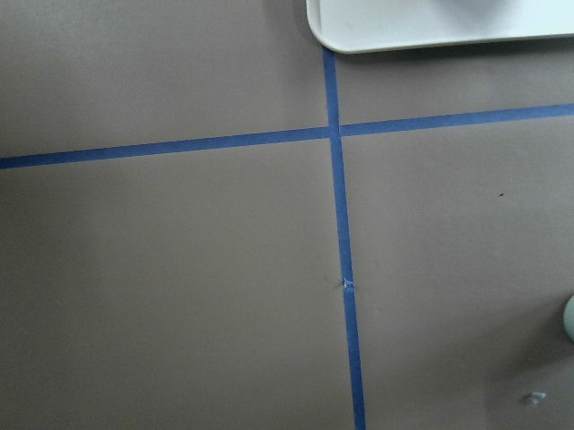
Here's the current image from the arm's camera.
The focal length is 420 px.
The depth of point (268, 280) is 36.7 centimeters.
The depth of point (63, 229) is 37.3 centimeters.
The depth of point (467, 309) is 36.0 centimeters.
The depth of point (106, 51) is 36.3 centimeters.
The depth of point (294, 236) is 36.4 centimeters.
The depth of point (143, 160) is 36.7 centimeters.
